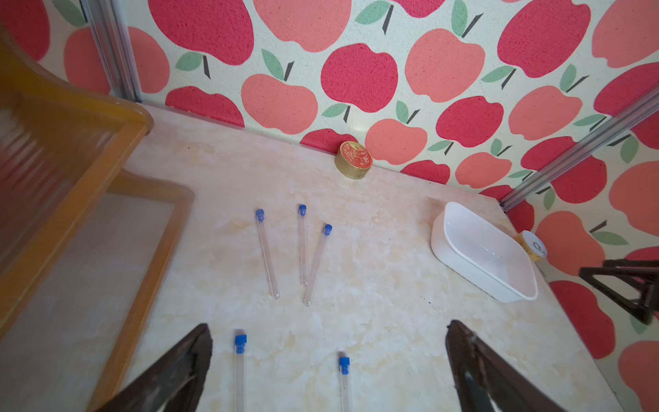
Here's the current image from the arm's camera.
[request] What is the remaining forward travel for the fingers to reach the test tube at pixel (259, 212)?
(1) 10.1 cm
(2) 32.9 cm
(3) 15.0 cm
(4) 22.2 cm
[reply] 2
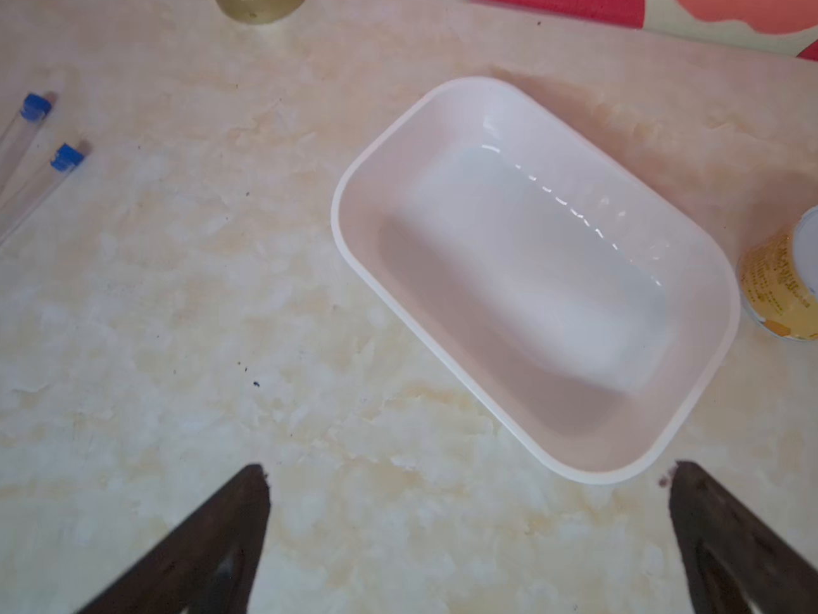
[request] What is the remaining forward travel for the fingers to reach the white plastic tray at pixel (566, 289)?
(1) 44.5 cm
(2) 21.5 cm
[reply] 2
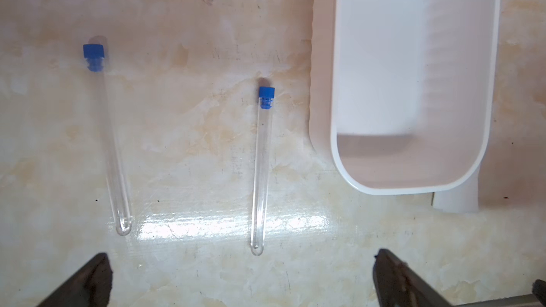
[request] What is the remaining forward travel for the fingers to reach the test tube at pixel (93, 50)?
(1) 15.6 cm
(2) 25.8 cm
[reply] 1
